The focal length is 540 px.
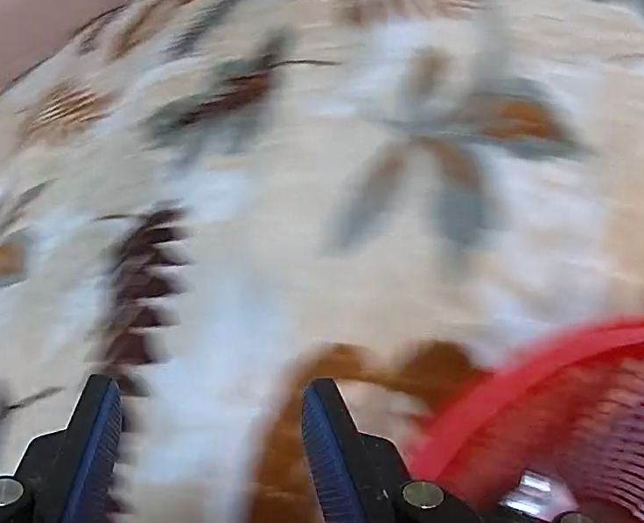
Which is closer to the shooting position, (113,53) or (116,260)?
(116,260)

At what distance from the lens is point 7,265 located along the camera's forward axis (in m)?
0.36

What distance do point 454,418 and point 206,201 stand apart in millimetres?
200

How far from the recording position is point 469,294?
0.777 feet

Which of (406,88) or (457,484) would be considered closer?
(457,484)

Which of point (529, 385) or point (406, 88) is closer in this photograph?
point (529, 385)

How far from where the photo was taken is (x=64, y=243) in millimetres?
348

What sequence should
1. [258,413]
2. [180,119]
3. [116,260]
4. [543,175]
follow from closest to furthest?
[258,413] < [543,175] < [116,260] < [180,119]

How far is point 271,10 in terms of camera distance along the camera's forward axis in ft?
1.53

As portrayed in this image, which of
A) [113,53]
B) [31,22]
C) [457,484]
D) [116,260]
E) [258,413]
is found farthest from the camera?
[31,22]

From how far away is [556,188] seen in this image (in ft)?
0.82

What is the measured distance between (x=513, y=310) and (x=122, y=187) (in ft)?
0.91

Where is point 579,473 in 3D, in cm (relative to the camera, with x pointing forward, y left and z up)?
(19.8, -11.4, -8.8)

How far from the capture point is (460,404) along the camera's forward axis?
0.19m

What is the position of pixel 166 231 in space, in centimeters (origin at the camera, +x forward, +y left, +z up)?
(31.5, 9.3, 1.8)

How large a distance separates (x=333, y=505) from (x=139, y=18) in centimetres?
63.9

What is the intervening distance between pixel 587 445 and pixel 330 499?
0.15 m

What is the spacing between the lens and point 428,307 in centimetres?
23.9

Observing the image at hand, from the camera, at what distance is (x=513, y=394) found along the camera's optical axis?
0.631 ft

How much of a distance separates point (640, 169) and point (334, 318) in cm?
17.9

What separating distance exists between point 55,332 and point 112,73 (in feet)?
1.07

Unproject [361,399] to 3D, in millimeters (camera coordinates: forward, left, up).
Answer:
(226, -18, -59)

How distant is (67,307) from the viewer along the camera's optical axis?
30.2 cm
